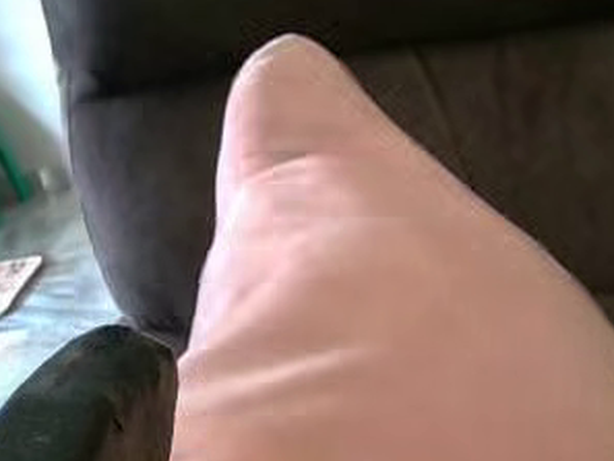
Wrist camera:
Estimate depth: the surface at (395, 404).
In this image, the depth of the surface at (395, 404) is roughly 19.0 centimetres.
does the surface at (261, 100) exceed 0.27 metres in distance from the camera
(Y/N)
Y
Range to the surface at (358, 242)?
The depth of the surface at (358, 242) is 26.2 centimetres.
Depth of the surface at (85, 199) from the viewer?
In camera coordinates, the surface at (85, 199) has a depth of 65.2 centimetres.
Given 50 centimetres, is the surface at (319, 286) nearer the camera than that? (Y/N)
Y
